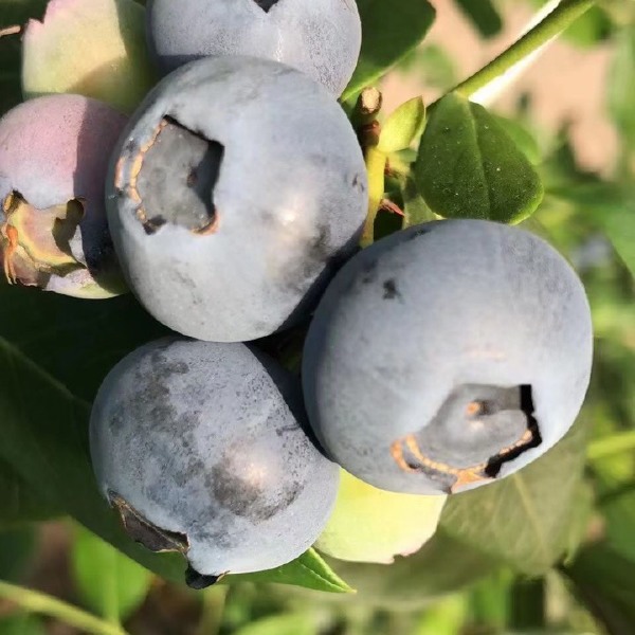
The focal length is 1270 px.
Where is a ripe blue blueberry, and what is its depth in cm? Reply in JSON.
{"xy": [447, 356], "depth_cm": 7.0}
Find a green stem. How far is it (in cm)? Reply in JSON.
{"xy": [374, 191], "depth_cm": 8.4}
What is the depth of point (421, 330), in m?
0.07
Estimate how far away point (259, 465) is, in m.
0.08
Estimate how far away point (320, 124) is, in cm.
7.5
